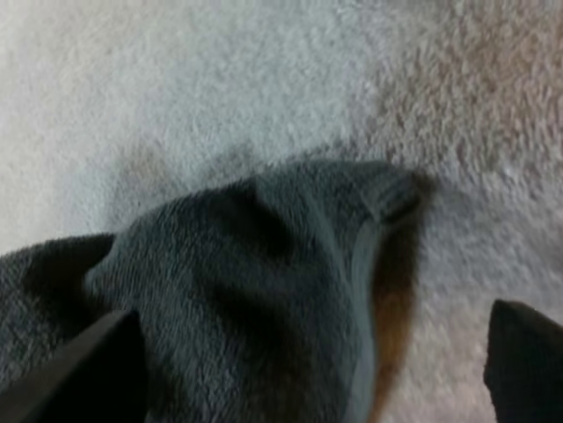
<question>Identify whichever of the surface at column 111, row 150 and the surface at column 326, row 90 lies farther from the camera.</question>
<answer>The surface at column 111, row 150.</answer>
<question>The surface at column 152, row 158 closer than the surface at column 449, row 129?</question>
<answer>No.</answer>
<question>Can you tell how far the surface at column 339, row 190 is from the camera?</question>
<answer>163mm.</answer>
